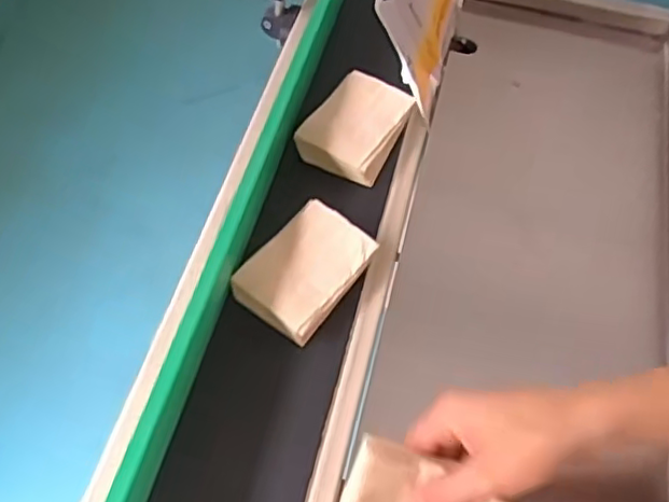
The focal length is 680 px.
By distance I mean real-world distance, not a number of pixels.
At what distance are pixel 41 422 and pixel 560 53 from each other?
2.053 m

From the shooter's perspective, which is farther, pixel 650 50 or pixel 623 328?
pixel 623 328

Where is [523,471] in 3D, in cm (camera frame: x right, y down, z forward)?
(10.9, 12.7, 39.4)

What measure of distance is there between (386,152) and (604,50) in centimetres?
35.7

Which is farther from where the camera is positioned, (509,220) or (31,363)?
(31,363)

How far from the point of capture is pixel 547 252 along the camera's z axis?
43.27 inches

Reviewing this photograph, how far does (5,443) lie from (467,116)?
1803 mm

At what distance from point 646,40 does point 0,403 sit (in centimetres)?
193.9

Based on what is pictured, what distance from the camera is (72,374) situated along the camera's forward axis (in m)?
2.278

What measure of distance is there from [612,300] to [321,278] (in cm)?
79.4

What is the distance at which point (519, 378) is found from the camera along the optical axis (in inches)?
51.15

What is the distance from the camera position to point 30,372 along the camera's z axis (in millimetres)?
2176

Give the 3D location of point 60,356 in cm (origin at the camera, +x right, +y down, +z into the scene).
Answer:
(-91.1, 34.9, 226.2)

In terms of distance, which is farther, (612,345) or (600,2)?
(612,345)

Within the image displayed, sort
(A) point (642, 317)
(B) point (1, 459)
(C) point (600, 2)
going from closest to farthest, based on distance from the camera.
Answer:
1. (C) point (600, 2)
2. (A) point (642, 317)
3. (B) point (1, 459)

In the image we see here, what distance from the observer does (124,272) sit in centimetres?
238.9

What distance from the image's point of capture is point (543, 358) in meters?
1.280

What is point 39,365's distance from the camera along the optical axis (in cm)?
219.2

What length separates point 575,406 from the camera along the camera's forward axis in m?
0.394

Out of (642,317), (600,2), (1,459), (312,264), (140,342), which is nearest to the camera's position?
(312,264)

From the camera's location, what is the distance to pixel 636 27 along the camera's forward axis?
30.18 inches

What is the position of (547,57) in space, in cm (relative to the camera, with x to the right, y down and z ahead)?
(25.5, -23.1, 81.2)

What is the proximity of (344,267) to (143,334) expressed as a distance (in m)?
2.055
